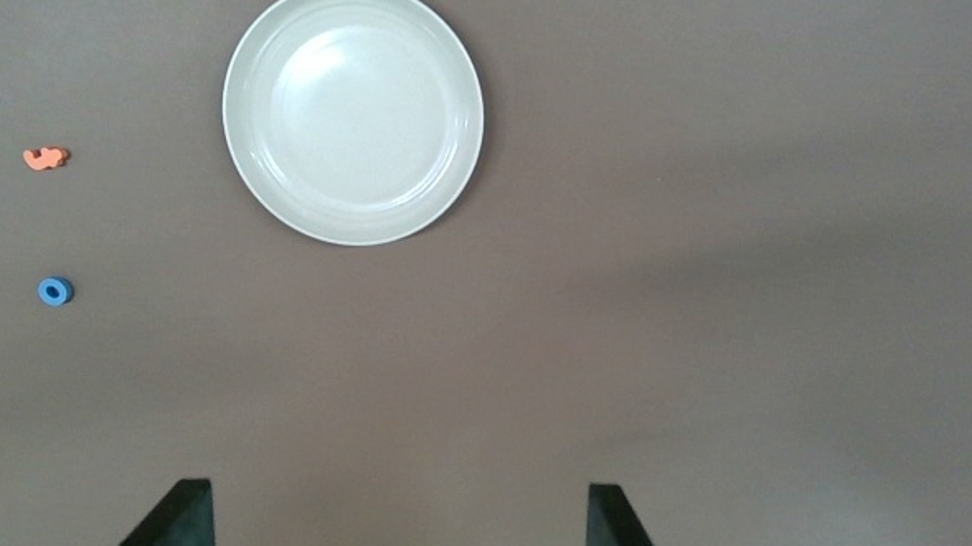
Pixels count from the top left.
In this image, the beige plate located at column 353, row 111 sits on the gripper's left.
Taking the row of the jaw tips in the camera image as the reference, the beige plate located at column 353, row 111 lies above it.
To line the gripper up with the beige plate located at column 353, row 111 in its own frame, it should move 2.4in to the left and 5.5in up.
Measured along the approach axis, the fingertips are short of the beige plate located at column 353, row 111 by 14.1in.
